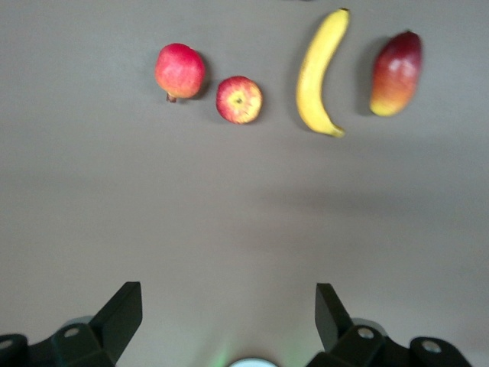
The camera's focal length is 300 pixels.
<question>Are the gripper fingertips closer than 62 cm to the banana seen at (326, 40)? Yes or no?</question>
<answer>Yes</answer>
<question>How far forward until the jaws are level with the apple seen at (238, 97)? Use a full sentence.</question>
<answer>Along the tool axis, the apple seen at (238, 97) sits beyond the tool tip by 29.6 cm.</answer>
<question>What vertical jog, in the gripper's own frame, puts the fingertips in line with the apple seen at (238, 97)? Use a full sentence.</question>
<answer>The up/down offset of the apple seen at (238, 97) from the tool axis, in the gripper frame, is 17.1 cm up.</answer>
